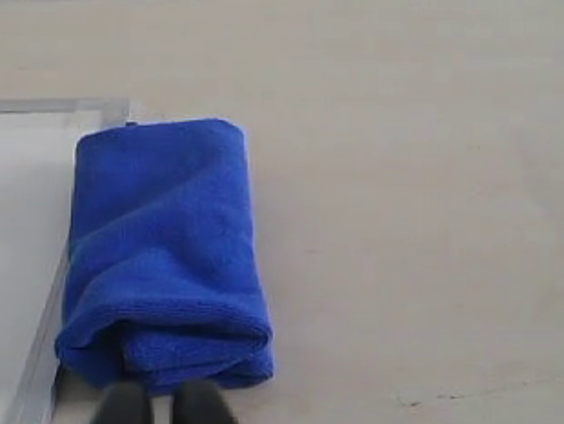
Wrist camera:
Is point (24, 364) located more distant from the camera compared to point (48, 237)?
Answer: No.
So how far away from us is point (70, 71) in this picture? Tell me briefly.
Answer: Point (70, 71) sits about 0.569 m away.
Depth of point (111, 292) from the viewer? Tell me briefly.
Answer: Depth: 0.338 m.
need distance point (48, 237) to point (390, 68)
Tell me briefly.
Answer: I get 0.247 m.
